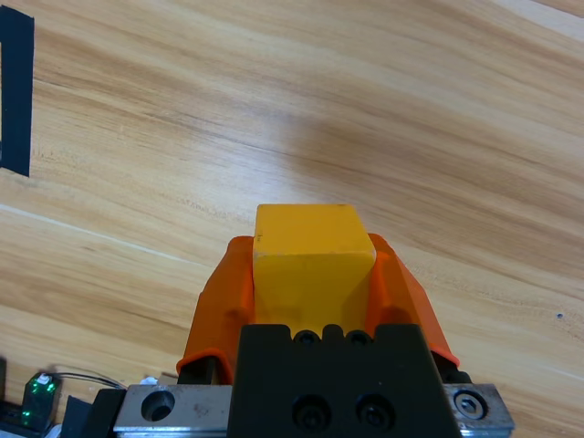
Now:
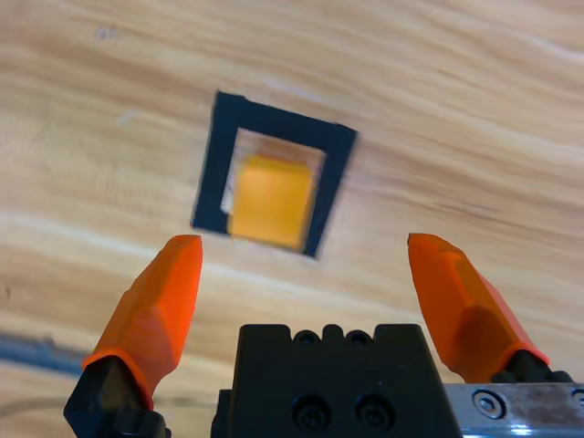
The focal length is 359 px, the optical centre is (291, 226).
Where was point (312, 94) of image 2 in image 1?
out of view
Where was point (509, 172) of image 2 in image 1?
[219, 72]
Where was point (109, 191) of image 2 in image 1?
out of view
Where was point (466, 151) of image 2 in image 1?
[162, 44]
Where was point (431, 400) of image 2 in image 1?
on the gripper
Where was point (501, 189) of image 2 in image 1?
[214, 95]
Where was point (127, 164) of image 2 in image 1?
out of view
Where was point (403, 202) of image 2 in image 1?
[105, 108]
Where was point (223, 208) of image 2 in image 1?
out of view
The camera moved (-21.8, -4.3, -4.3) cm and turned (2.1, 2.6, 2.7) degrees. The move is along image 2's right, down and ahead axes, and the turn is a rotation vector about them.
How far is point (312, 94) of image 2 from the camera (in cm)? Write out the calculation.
Match in image 1: out of view, so can't triangulate
Estimated depth ≈ 24.3 cm
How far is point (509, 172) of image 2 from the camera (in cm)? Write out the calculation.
Match in image 1: (219, 72)
Lens distortion: small
Without the rotation = (219, 72) rotated by (-2.1, -2.6, -2.7) degrees = (196, 90)
Disparity in x = 196 - 509 = -313 px
Pixels from centre = 196 - 291 = -95 px
Depth = (focal length × move right - pixels from centre × move ahead) / disparity = (359 × (-21.8) - (-95) × (-4.3)) / (-313) = (-7826.2 - 408.5) / (-313) = -8234.7 / (-313) = 26.3 cm
